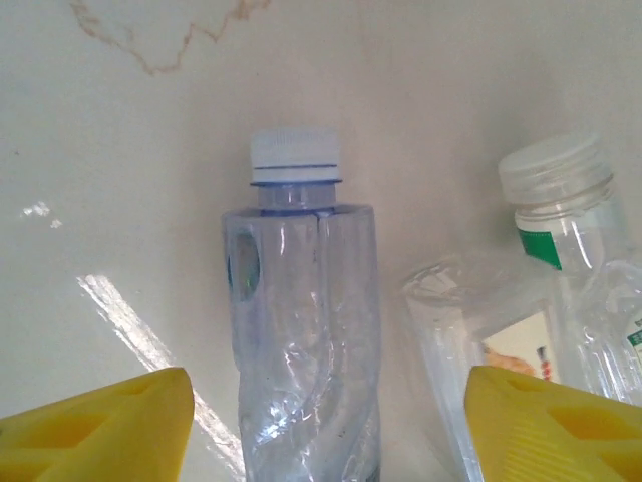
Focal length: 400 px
Input: The gripper is over the white cap at 560,166 and must go to the blue-capped bottle at 299,248. Which way across the image should it move, left or right?
Options: right | left
Output: left
Input: Along the image's horizontal, which way should someone push the blue-capped bottle at 299,248 to move it toward the white cap at 560,166, left or right?
Options: right | left
Output: right
Input: If fog creeps into the image from the top edge, which of the blue-capped bottle at 299,248 or the white cap at 560,166 is swallowed first?
Options: the blue-capped bottle | the white cap
Output: the white cap
Input: Counting pixel rows from the top of the image, which of the blue-capped bottle at 299,248 or the white cap at 560,166 has the lower row index?
Options: the white cap | the blue-capped bottle
Output: the white cap
